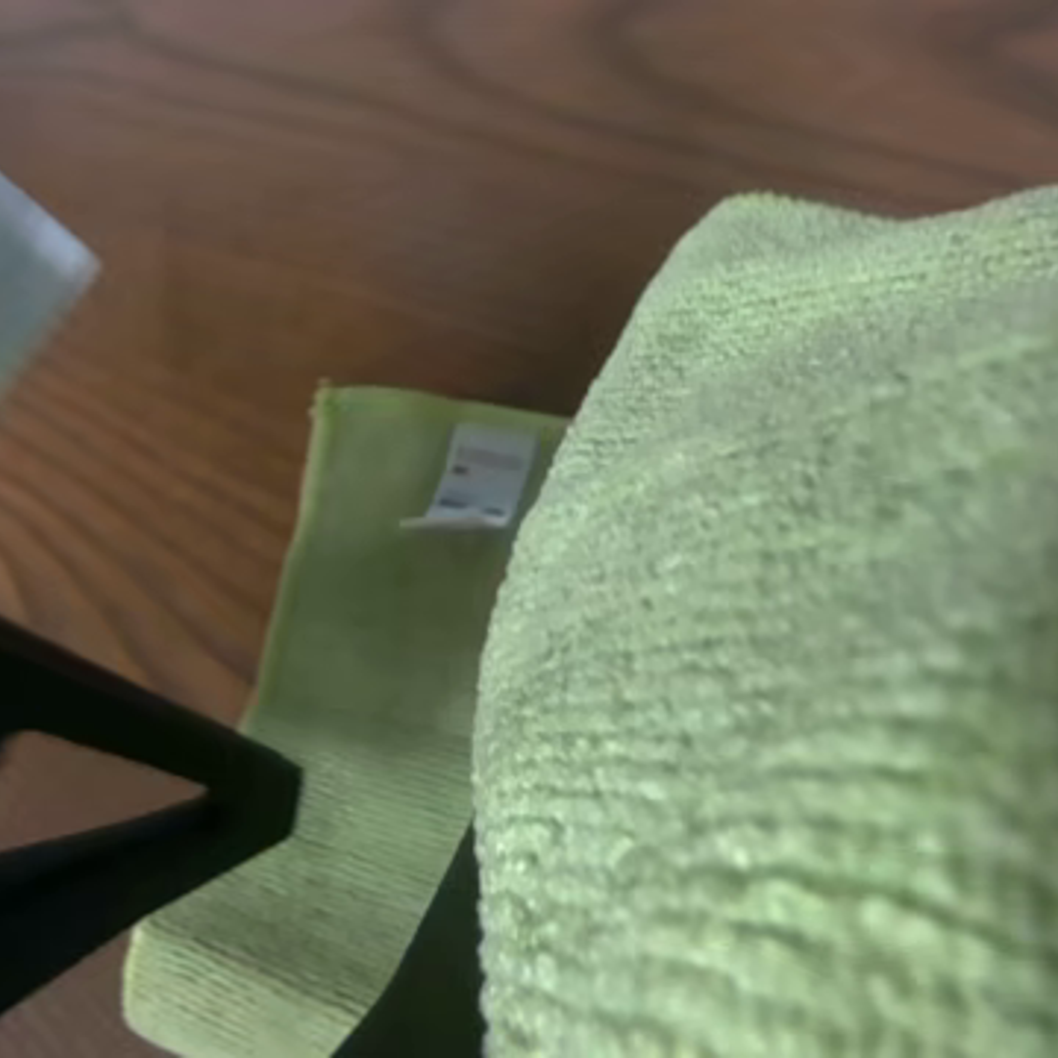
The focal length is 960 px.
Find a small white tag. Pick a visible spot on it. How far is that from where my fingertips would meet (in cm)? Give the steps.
Where the fingertips would meet: at (529, 874), depth ≈ 9.5 cm
Small white tag: at (492, 454), depth ≈ 24.7 cm
Ahead = object depth − fingertip depth = 24.7 − 9.5 = 15.2 cm
Right of the fingertips ≈ -1.0 cm
Down from the fingertips ≈ -5.3 cm
Distance = √(ahead² + right² + down²) = √(15.2² + (-1.0)² + (-5.3)²) = 16.1 cm
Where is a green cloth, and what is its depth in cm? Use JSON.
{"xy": [924, 656], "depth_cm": 6.4}
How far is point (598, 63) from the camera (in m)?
0.297
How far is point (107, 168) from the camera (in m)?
0.391
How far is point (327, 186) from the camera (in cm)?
32.7
